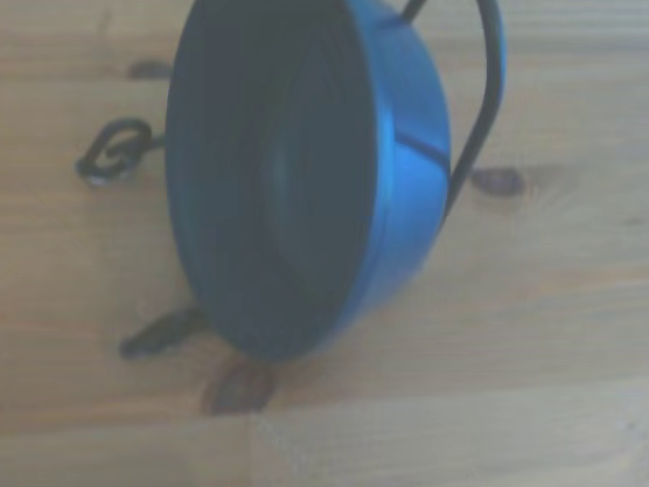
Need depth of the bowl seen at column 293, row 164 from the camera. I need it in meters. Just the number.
0.290
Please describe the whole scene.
A blue, bowl-like object lies tilted on a pale wooden surface with visible grain and dark knots. Its inside looks dark, and a dark curved piece arcs along its right side. On the left, a dark looped piece and another dark, narrow piece stick out from behind it.
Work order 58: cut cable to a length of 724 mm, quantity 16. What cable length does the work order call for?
The work order calls for a cable length of 724 mm.
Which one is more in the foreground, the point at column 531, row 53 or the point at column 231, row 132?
point at column 231, row 132
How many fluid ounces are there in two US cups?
There are 16 US fluid ounces in two US cups.
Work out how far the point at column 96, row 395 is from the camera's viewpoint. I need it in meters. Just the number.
0.278
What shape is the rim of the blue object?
Its rim is round, and it looks like an oval from this angle.
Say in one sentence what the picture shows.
A round, hollow object with a blue outside and a dark inside is tipped on its side on a light wooden surface, with dark cord-like or handle-like parts around it.
